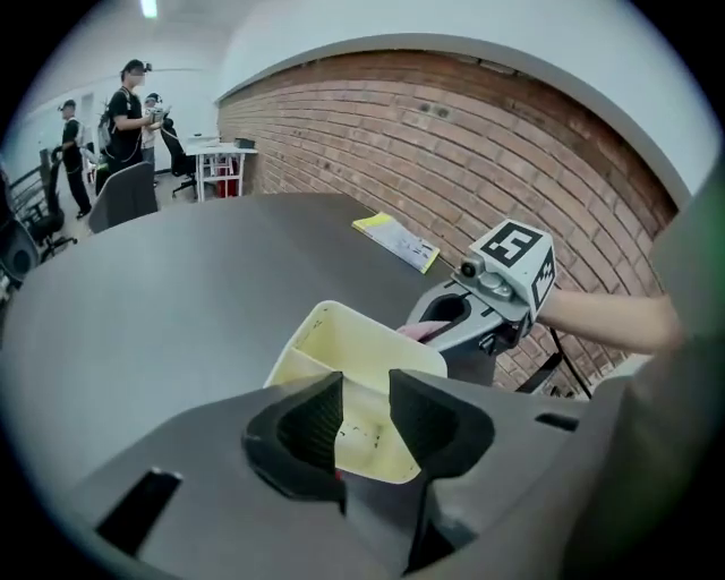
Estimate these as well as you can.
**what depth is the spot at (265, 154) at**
43.7 inches

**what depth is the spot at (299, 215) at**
18.4 inches

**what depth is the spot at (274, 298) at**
10.0 inches

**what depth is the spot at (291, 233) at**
15.4 inches

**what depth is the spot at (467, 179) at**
17.4 inches

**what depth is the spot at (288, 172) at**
39.0 inches

